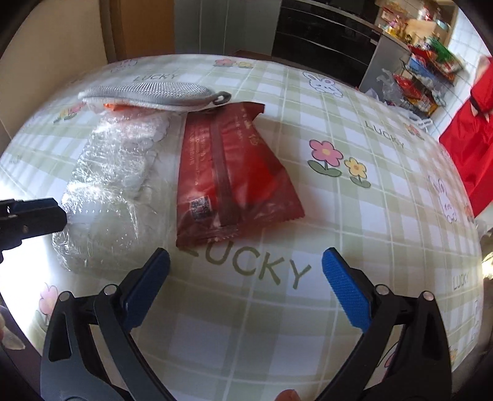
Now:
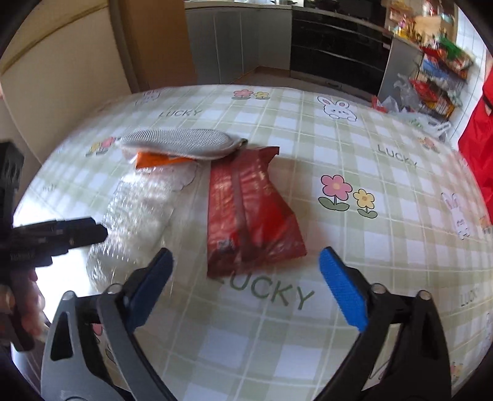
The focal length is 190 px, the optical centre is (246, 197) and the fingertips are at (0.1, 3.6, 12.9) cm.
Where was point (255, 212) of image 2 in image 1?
[238, 164]
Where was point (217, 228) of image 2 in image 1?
[190, 185]
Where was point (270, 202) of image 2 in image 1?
[257, 154]
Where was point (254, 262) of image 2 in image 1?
[237, 227]
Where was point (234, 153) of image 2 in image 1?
[213, 108]
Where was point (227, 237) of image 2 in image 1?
[202, 195]
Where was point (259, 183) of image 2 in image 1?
[244, 132]
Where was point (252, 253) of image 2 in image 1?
[234, 216]
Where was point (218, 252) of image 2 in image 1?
[191, 215]
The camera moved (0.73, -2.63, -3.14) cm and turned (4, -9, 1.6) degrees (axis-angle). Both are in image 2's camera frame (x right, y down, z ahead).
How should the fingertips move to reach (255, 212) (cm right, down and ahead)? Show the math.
In image 1: (238, 164)
Lens distortion: small
Without the rotation = (238, 164) rotated by (-4, 9, -1.6) degrees = (267, 177)
Shift in y = 177 − 212 = -35 px
Pixels from centre = 177 − 197 = -20 px
Depth = (focal length × move down − pixels from centre × move ahead) ÷ shift = (190 × (-2.63) − (-20) × (-3.14)) ÷ (-35) = (-499.7 − 62.8) ÷ (-35) = -562.5 ÷ (-35) = 16.1 cm
Right of the camera = (x − centre x) × depth ÷ focal length = (255 − 246) × 16.1 ÷ 190 = 0.8 cm
Down from the camera = (y − centre y) × depth ÷ focal length = (212 − 197) × 16.1 ÷ 190 = 1.3 cm
Offset = (right, down, depth) − fingertips = (0.8, 1.3, 16.1) − (0.1, 3.6, 12.9) = (0.7, -2.3, 3.2) cm
Would closing now pinch that exact spot? no
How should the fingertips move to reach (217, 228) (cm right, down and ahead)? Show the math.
In image 1: (190, 185)
Lens distortion: small
Without the rotation = (190, 185) rotated by (-4, 9, -1.6) degrees = (221, 200)
Shift in y = 200 − 228 = -28 px
Pixels from centre = 200 − 197 = 3 px
Depth = (focal length × move down − pixels from centre × move ahead) ÷ shift = (190 × (-2.63) − 3 × (-3.14)) ÷ (-28) = (-499.7 − (-9.42)) ÷ (-28) = -490.28 ÷ (-28) = 17.5 cm
Right of the camera = (x − centre x) × depth ÷ focal length = (217 − 246) × 17.5 ÷ 190 = -2.7 cm
Down from the camera = (y − centre y) × depth ÷ focal length = (228 − 197) × 17.5 ÷ 190 = 2.9 cm
Offset = (right, down, depth) − fingertips = (-2.7, 2.9, 17.5) − (0.1, 3.6, 12.9) = (-2.8, -0.7, 4.6) cm
Would closing now pinch that exact spot? no
